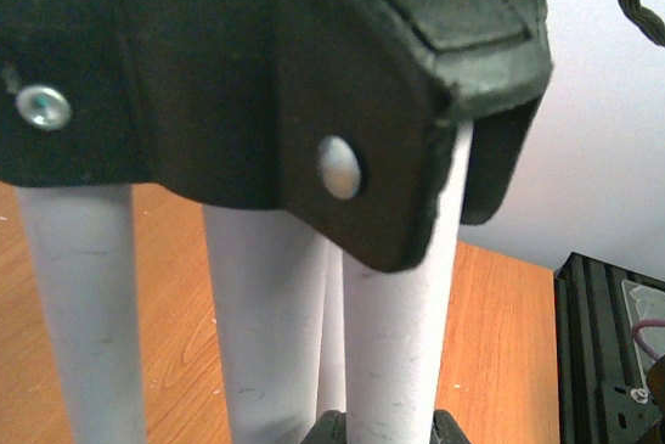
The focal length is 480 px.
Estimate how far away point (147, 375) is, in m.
0.370
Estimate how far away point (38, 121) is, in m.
0.051
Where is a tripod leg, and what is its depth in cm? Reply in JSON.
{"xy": [396, 313], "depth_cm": 5.8}
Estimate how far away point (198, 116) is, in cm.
5.0
